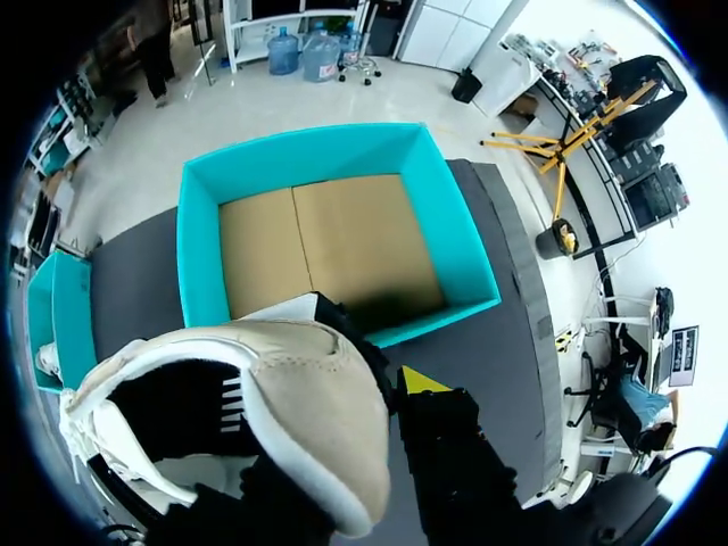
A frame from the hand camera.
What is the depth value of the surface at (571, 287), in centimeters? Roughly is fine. Approx. 158 cm
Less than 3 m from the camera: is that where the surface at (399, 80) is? Yes
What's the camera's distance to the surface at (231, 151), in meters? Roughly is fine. Approx. 0.25 m
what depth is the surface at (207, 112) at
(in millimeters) Approx. 1152 mm
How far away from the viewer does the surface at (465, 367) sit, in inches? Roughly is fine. Approx. 16 in
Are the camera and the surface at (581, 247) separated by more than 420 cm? No
